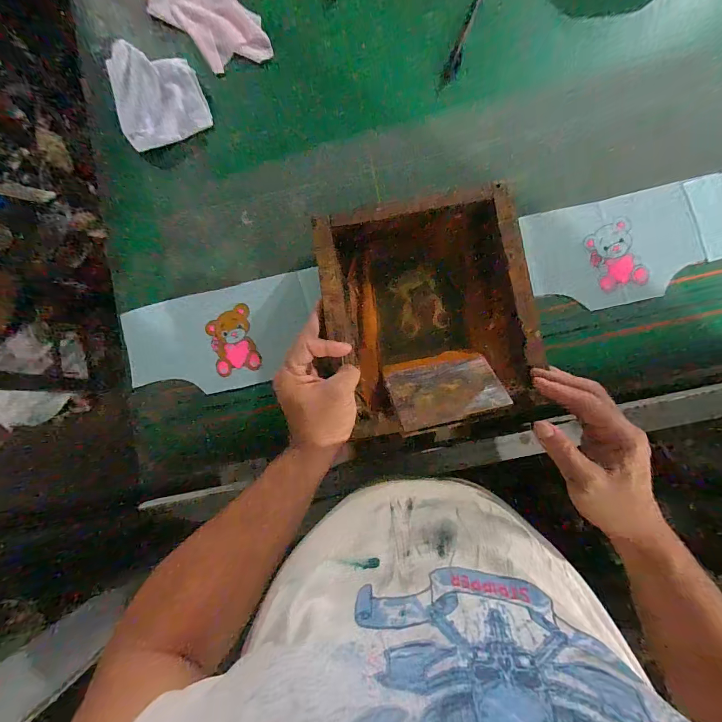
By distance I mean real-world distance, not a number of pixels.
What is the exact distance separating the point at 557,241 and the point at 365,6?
0.423m

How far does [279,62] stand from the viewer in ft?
1.693

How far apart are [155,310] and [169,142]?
0.239 meters

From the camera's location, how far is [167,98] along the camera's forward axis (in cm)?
50.7

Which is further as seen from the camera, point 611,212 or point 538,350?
point 611,212

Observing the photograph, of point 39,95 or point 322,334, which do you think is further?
point 39,95

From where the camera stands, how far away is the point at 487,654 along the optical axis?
0.725ft

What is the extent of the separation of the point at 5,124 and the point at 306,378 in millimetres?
471

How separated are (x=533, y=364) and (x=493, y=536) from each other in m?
0.191

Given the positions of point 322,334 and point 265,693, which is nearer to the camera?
point 265,693

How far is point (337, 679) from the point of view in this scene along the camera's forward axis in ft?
0.673

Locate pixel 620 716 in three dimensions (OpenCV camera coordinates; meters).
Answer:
(0.136, 0.187, 0.192)

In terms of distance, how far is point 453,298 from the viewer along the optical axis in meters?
0.451

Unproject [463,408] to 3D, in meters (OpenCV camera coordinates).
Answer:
(0.106, 0.049, 0.379)

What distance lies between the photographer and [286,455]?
1.206 ft

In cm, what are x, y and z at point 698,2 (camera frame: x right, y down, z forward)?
(48.1, -51.0, 52.1)

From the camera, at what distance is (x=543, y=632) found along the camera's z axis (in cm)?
23.4

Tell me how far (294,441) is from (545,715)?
26.2 centimetres

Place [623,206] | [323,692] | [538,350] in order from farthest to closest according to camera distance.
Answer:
[623,206], [538,350], [323,692]

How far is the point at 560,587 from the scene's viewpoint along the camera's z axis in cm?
28.5

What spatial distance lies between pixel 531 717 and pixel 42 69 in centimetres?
80.8

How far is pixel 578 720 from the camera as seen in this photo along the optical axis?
7.43 inches

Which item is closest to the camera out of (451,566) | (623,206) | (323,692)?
(323,692)
